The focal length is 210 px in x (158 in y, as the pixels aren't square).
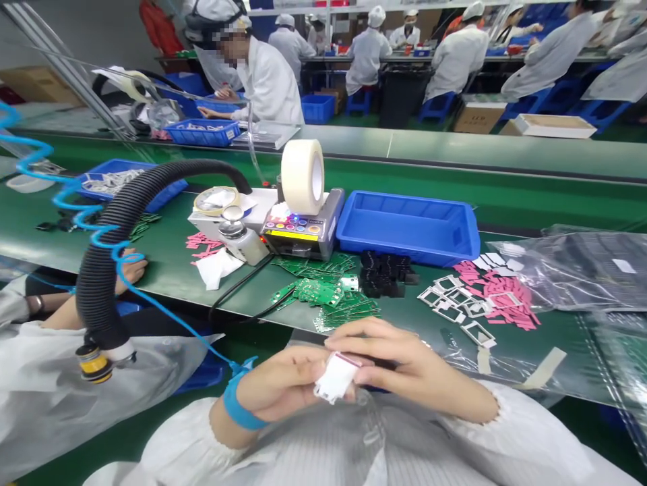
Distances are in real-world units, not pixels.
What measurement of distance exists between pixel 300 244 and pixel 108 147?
1290 millimetres

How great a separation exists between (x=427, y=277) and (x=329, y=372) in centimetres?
30.4

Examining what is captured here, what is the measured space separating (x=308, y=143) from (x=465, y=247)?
357 mm

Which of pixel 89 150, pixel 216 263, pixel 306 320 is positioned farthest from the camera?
pixel 89 150

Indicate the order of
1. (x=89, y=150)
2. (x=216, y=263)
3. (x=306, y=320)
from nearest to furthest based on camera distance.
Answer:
(x=306, y=320), (x=216, y=263), (x=89, y=150)

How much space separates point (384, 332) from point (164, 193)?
684mm

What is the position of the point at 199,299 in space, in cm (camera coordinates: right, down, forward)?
(-23.0, 13.9, 38.4)

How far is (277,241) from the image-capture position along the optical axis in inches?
14.41

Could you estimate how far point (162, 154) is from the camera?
3.309 feet

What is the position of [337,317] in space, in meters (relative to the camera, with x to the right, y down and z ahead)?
(0.022, 0.159, 0.342)

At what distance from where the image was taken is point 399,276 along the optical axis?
0.40 m

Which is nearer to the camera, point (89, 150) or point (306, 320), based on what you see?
point (306, 320)

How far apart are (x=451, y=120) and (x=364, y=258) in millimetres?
4350

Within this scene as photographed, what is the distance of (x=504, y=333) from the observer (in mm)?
347

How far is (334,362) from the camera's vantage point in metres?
0.19

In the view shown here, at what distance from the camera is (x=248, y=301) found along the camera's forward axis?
0.55 meters

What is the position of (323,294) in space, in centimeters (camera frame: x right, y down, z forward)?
(0.0, 11.8, 36.7)

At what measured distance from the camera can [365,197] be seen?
1.588 ft

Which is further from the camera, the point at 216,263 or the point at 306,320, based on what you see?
the point at 216,263

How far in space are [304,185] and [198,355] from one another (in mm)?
827

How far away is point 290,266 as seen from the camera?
16.15 inches

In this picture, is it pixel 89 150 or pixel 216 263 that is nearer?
pixel 216 263

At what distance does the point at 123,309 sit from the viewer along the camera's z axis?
65.0 cm
